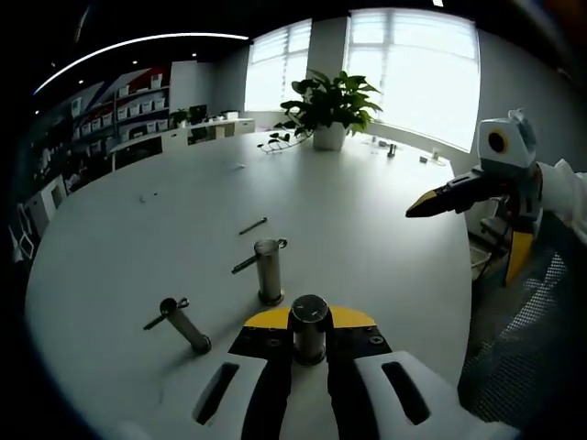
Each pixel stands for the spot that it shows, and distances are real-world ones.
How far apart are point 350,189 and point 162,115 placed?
17.550 feet

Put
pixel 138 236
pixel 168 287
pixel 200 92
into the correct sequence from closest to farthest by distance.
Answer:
pixel 168 287, pixel 138 236, pixel 200 92

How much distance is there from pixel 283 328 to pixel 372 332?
1.69 inches

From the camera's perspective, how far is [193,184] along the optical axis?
394 mm

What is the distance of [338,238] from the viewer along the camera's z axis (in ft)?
0.88

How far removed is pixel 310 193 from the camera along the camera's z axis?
0.38 meters

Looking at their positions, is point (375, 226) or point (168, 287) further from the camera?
point (375, 226)

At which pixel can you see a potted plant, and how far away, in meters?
(329, 110), 0.640 meters

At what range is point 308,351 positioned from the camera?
113 millimetres

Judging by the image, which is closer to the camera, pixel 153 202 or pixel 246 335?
pixel 246 335

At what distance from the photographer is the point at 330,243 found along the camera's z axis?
25.8 cm

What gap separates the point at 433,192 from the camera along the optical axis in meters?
0.20

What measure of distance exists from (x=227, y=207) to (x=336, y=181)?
265 mm

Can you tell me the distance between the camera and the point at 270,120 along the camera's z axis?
3.29 meters

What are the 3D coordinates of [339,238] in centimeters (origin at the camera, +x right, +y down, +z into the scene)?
(4.8, 2.1, 26.7)

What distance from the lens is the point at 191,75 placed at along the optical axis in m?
3.27

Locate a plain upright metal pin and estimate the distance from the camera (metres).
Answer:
(308, 327), 0.094 metres

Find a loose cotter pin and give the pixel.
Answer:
[253, 225]

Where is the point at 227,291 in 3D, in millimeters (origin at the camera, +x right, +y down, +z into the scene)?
(-78, 69, 177)

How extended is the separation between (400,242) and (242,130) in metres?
3.30
